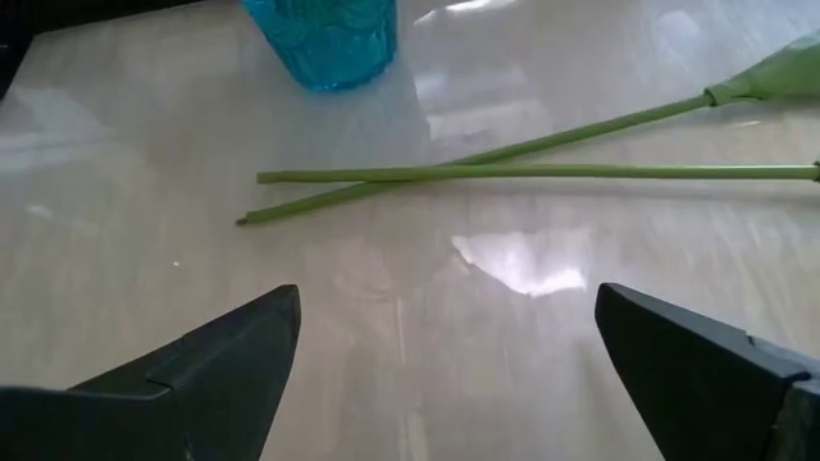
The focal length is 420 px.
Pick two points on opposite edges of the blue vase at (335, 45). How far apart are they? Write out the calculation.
True span ≈ 5.2 cm
Edges: (272, 45), (396, 45)
Span in pixels = 396 - 272 = 124 px
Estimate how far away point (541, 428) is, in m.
0.12
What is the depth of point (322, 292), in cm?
14.3
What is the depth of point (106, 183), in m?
0.18
